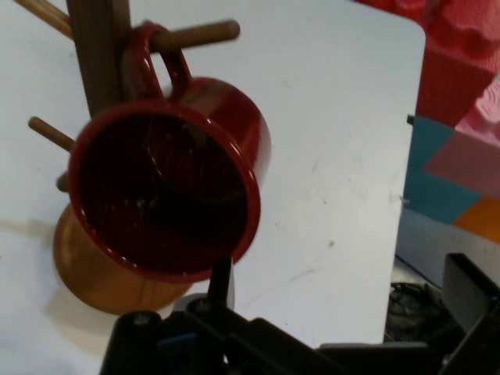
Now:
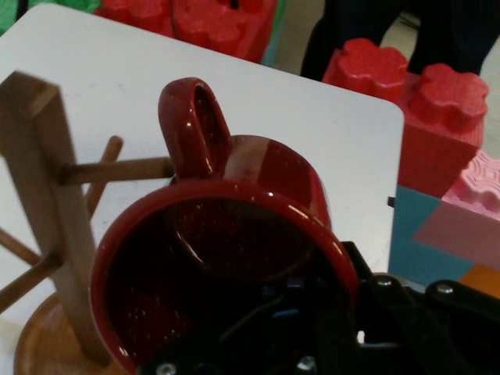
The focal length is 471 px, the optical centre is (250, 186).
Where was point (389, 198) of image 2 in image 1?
[408, 117]
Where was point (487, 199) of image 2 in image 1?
[498, 129]
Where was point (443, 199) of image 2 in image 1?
[456, 129]
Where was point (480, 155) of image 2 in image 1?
[495, 84]
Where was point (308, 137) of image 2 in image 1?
[329, 54]
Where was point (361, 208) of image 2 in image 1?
[380, 125]
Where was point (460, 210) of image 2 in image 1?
[472, 140]
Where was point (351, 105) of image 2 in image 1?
[372, 24]
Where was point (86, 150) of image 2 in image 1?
hidden
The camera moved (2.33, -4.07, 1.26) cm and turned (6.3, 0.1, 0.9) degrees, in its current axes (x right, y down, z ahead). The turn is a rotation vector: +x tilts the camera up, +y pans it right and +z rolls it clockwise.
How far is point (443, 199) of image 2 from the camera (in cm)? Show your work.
In image 1: (456, 129)
Lens distortion: small
Corrected for the turn = (456, 129) rotated by (-6.3, -0.1, -0.9) degrees = (453, 178)
Shift in y = 178 − 199 = -21 px
Pixels from centre = 178 − 186 = -8 px
Depth = (focal length × move down − pixels from centre × move ahead) / shift = (471 × (-4.07) − (-8) × 1.26) / (-21) = (-1916.97 − (-10.08)) / (-21) = -1906.89 / (-21) = 90.8 cm
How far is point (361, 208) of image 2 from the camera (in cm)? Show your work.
In image 1: (380, 125)
Lens distortion: small
Corrected for the turn = (380, 125) rotated by (-6.3, -0.1, -0.9) degrees = (377, 175)
Shift in y = 175 − 208 = -33 px
Pixels from centre = 175 − 186 = -11 px
Depth = (focal length × move down − pixels from centre × move ahead) / shift = (471 × (-4.07) − (-11) × 1.26) / (-33) = (-1916.97 − (-13.86)) / (-33) = -1903.11 / (-33) = 57.7 cm
